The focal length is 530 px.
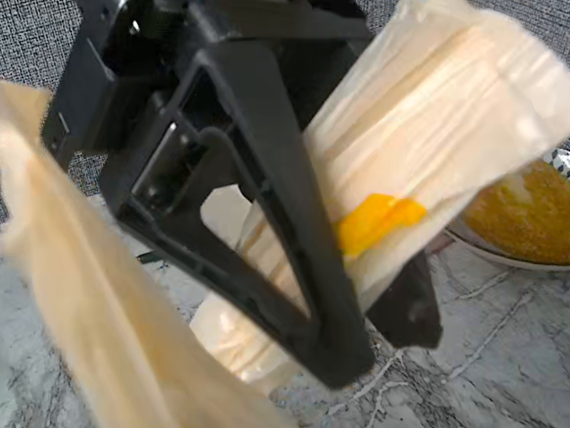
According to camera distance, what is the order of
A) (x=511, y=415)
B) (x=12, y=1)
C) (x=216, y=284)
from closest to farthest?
(x=216, y=284) → (x=511, y=415) → (x=12, y=1)

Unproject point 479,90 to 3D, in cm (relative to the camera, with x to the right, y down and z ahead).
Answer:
(4.2, -2.6, 12.7)

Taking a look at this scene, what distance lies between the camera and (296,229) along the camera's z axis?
5.46 inches

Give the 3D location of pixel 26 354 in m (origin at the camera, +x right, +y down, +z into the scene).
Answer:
(-0.281, 0.142, 0.533)

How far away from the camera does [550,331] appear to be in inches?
21.89

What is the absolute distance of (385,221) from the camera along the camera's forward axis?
0.467 feet

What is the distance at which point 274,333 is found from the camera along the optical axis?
0.16m

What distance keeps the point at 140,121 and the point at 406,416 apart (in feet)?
1.37

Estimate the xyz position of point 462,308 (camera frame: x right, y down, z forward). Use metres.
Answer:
(0.170, 0.087, 0.579)

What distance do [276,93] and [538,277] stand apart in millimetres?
544

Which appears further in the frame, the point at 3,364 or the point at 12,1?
the point at 12,1

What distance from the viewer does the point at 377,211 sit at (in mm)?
143

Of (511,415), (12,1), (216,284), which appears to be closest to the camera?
(216,284)

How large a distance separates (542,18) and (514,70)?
688 millimetres

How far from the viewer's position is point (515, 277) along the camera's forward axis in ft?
2.00

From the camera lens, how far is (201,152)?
5.82 inches

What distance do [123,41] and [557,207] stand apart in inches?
21.67

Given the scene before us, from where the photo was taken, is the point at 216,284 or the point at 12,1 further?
the point at 12,1

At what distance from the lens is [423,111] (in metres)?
0.13

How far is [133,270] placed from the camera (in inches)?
3.38

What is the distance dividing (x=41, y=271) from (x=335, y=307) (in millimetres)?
82

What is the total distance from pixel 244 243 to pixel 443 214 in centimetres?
5.4
